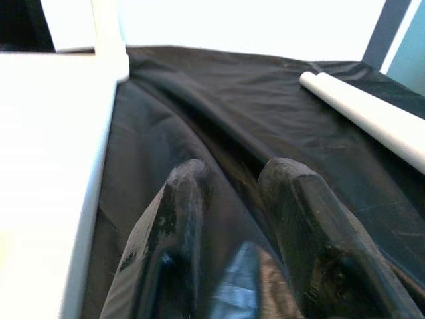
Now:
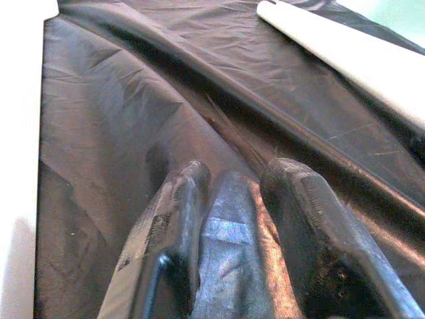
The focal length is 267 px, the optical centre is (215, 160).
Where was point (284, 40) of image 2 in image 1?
[323, 108]
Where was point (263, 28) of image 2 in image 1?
[304, 96]
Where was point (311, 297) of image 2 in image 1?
on the gripper
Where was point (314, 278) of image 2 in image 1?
on the gripper
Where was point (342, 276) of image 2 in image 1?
on the gripper
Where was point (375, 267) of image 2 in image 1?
on the gripper
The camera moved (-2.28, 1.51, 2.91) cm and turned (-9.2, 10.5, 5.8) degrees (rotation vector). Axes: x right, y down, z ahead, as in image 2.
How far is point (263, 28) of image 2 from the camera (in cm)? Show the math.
In image 1: (304, 96)
Lens distortion: small
With the camera's turn undone = (304, 96) rotated by (9.2, -10.5, -5.8) degrees = (246, 46)
Shift in y = 46 - 28 = 18 px
Pixels from centre = 46 - 160 = -114 px
Depth = (focal length * move down - pixels from centre * move ahead) / shift = (267 * 1.51 - (-114) * 2.91) / 18 = (403.17 - (-331.74)) / 18 = 734.91 / 18 = 40.8 cm
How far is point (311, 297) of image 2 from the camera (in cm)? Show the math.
In image 1: it moves with the camera, so can't triangulate
Depth ~ 6.2 cm
